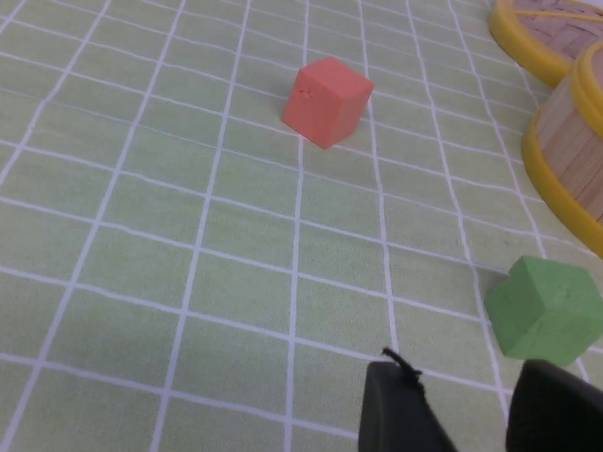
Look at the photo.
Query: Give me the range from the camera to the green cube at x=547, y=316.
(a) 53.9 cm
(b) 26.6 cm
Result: b
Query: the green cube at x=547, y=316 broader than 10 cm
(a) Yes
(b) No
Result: b
